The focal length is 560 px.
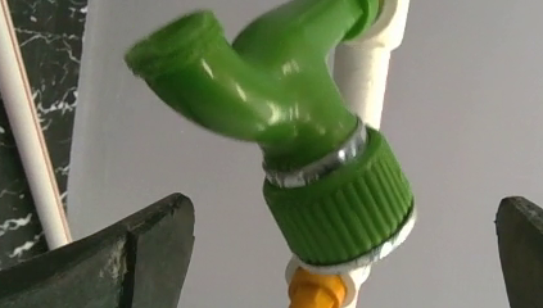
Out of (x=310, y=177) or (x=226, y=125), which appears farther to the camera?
(x=310, y=177)

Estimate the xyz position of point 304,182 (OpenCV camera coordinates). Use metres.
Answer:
(0.009, 0.007, 0.145)

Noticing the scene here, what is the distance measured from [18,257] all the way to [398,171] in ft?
2.034

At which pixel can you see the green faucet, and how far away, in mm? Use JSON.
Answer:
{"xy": [270, 99], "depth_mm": 130}

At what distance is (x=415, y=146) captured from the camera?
64.4cm

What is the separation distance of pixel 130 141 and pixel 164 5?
17.4 cm

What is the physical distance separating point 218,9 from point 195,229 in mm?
274

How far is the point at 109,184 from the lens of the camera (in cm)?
75.1

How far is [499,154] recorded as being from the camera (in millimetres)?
618

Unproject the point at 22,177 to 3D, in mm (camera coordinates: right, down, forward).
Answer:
(-262, 25, 654)

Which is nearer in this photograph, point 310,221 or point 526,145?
point 310,221

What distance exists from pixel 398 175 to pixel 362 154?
0.015m

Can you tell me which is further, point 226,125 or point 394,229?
point 394,229

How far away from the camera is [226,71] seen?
119mm

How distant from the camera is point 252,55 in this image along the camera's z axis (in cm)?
13.2

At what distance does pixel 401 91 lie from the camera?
637 millimetres

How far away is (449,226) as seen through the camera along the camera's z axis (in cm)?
65.0

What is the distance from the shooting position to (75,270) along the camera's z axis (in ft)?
0.317
